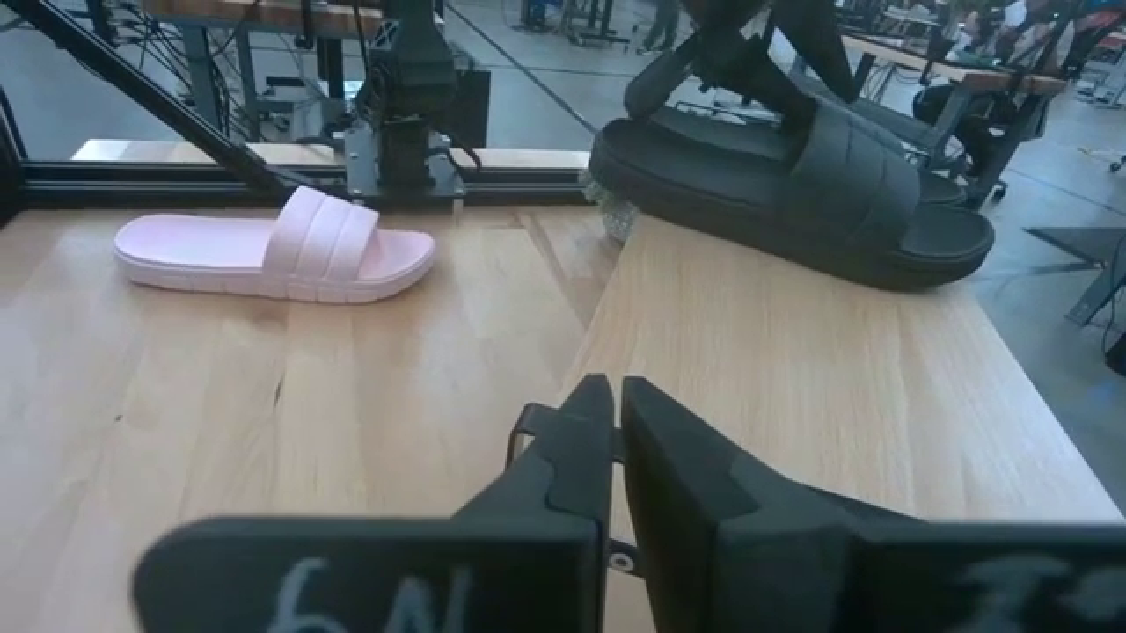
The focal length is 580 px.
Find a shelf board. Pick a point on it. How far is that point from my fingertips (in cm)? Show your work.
Where the fingertips would meet: at (618, 411), depth ≈ 10.9 cm
Shelf board: at (792, 371), depth ≈ 24.2 cm
Ahead = object depth − fingertip depth = 24.2 − 10.9 = 13.3 cm
Right of the fingertips ≈ 8.7 cm
Down from the fingertips ≈ 0.6 cm
Straight-line distance = √(ahead² + right² + down²) = √(13.3² + 8.7² + 0.6²) = 15.9 cm
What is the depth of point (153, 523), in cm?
29.6
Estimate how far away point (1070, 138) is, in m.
4.089
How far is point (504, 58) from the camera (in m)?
4.477
